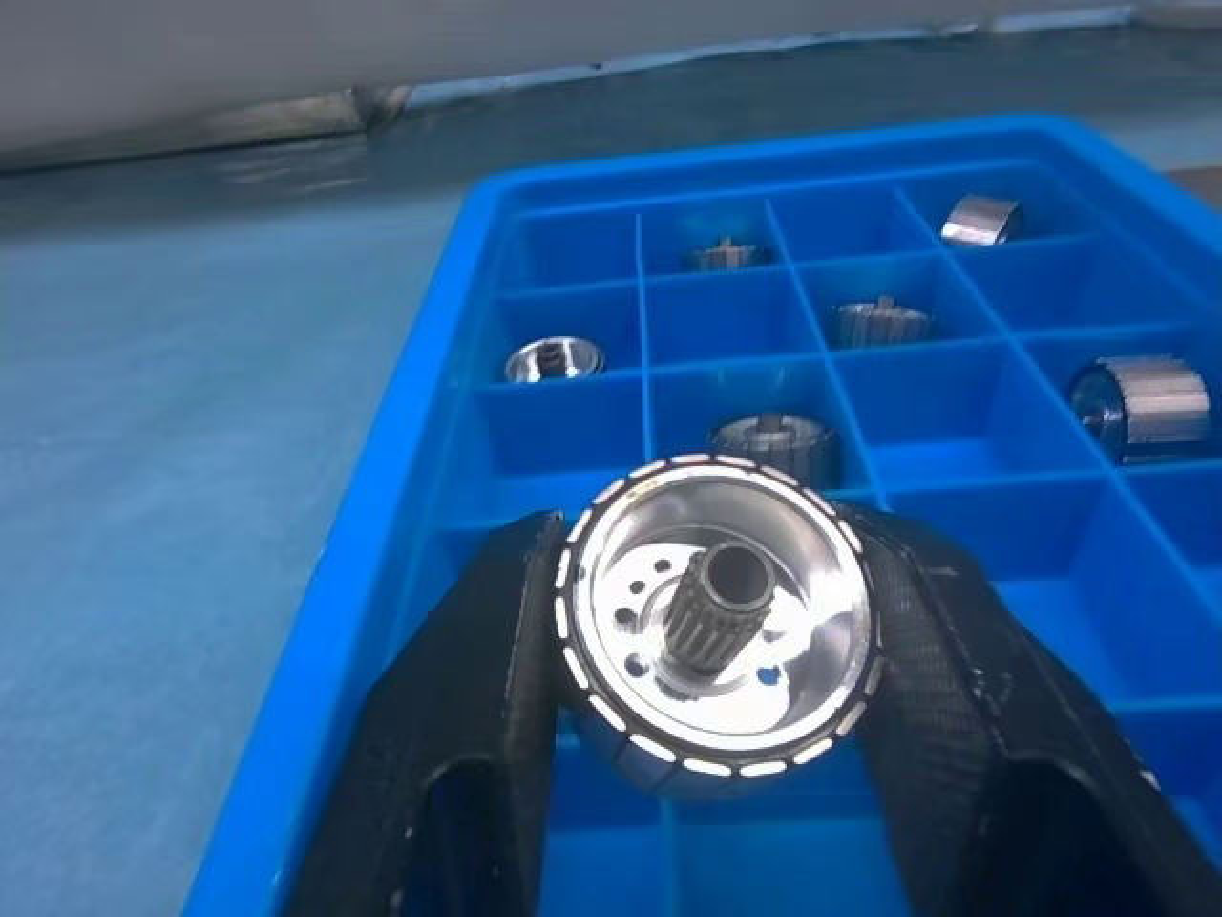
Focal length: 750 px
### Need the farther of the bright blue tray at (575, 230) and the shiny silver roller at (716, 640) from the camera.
I'd go with the bright blue tray.

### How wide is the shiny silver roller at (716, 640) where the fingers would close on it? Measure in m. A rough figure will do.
Approximately 0.04 m.

